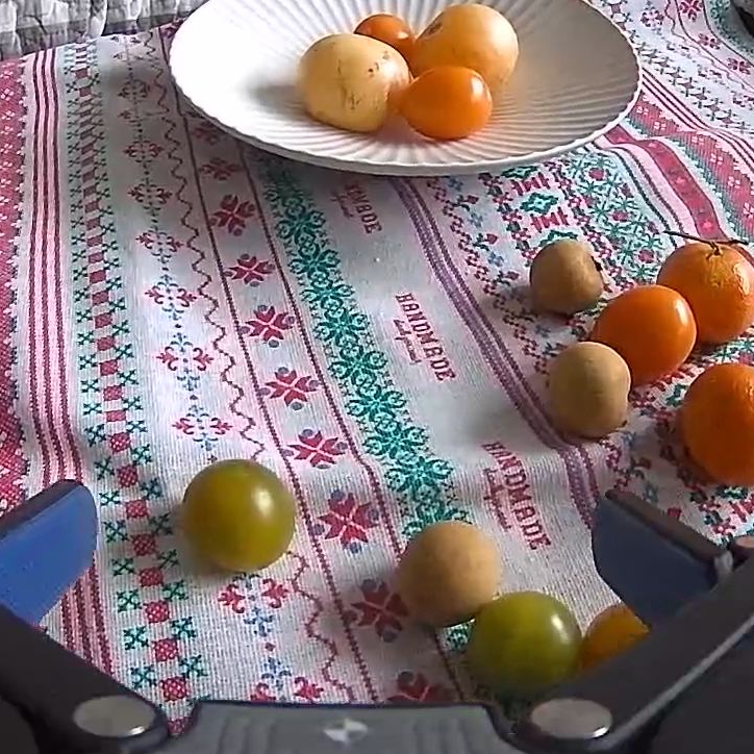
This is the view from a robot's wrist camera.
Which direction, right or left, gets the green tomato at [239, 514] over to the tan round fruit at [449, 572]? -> Right.
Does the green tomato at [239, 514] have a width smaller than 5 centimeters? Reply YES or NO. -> YES.
